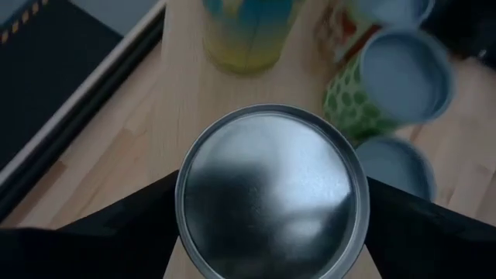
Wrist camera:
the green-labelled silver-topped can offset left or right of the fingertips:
Right 7.8 centimeters.
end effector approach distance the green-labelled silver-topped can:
6.3 centimeters.
